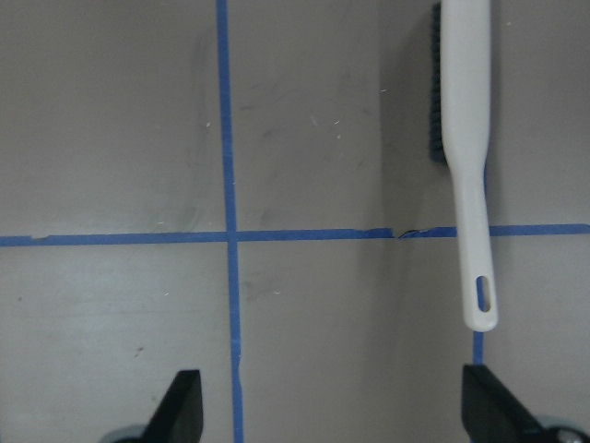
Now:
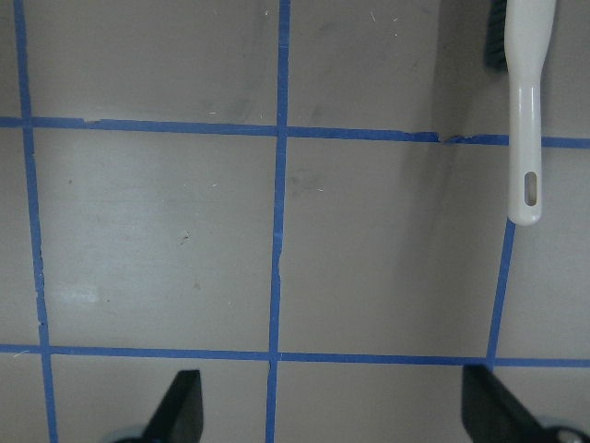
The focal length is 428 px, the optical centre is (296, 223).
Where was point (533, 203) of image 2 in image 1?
[487, 309]
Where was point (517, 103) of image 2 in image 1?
[462, 205]
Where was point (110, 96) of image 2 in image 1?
[58, 213]
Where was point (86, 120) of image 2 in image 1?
[34, 237]
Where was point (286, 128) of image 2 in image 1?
[236, 233]
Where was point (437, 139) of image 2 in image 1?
[391, 235]
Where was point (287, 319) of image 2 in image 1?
[251, 429]
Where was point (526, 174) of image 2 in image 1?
[478, 278]
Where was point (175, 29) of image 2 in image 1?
[120, 144]
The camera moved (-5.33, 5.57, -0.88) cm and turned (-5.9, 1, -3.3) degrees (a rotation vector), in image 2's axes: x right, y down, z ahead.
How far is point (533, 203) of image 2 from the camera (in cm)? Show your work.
Same point in image 1: (487, 309)
Lens distortion: small
With the camera's turn undone = (487, 309) rotated by (5.9, -1, 3.3) degrees = (471, 274)
Parallax in y = 274 - 203 = 71 px
Pixels from centre = 274 - 223 = 51 px
Depth = (focal length × move down - pixels from centre × move ahead) / parallax = (428 × 5.57 - 51 × (-0.88)) / 71 = (2383.96 - (-44.88)) / 71 = 2428.84 / 71 = 34.2 cm
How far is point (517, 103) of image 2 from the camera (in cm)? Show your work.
Same point in image 1: (462, 205)
Lens distortion: small
With the camera's turn undone = (462, 205) rotated by (5.9, -1, 3.3) degrees = (457, 170)
Parallax in y = 170 - 103 = 67 px
Pixels from centre = 170 - 223 = -53 px
Depth = (focal length × move down - pixels from centre × move ahead) / parallax = (428 × 5.57 - (-53) × (-0.88)) / 67 = (2383.96 - 46.64) / 67 = 2337.32 / 67 = 34.9 cm
